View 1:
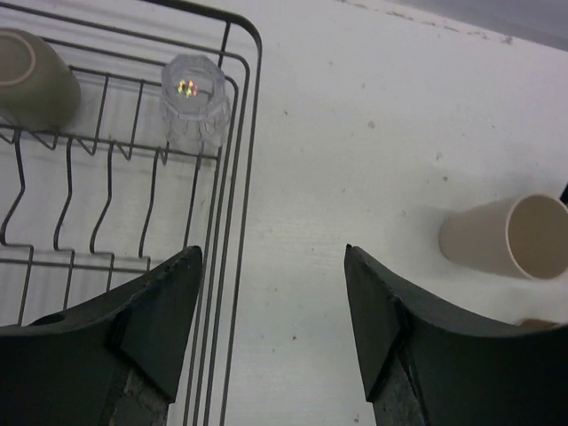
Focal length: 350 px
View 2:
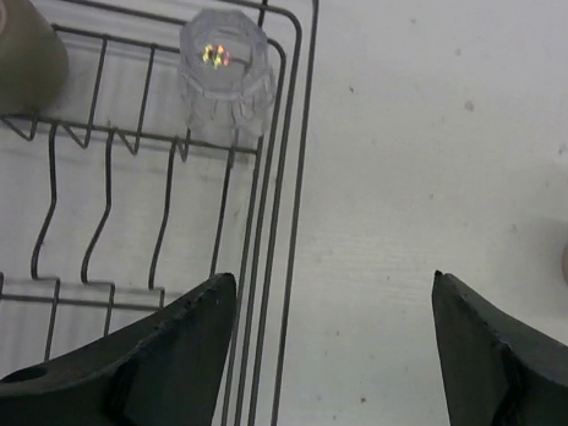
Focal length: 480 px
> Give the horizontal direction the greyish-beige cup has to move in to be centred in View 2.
right
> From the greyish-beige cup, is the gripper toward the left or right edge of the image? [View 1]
right
